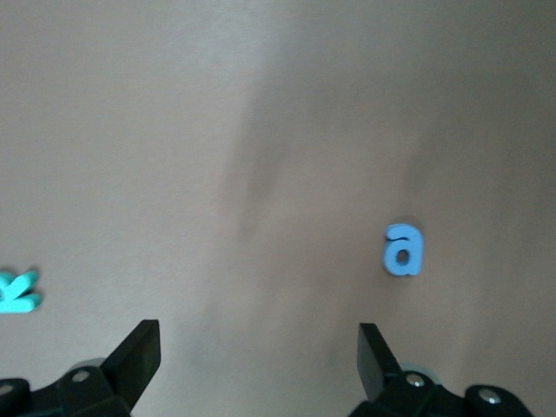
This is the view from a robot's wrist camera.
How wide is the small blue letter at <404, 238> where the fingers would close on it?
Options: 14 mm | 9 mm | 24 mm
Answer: 24 mm
